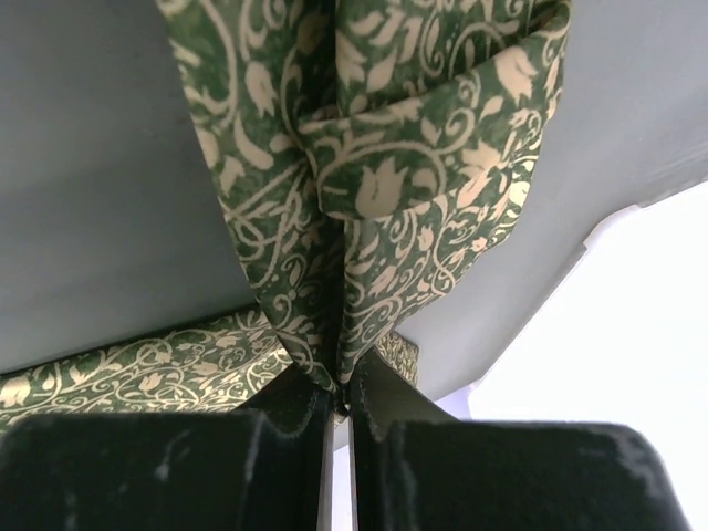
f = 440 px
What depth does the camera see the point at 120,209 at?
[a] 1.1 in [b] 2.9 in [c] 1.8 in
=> b
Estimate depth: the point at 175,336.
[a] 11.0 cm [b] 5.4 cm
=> a
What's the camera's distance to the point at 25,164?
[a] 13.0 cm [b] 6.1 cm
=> b
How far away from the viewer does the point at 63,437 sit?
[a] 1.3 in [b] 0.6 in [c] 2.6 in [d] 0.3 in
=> a
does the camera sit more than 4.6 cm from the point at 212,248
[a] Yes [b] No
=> a
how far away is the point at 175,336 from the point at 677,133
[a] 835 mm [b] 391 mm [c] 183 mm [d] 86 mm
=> c
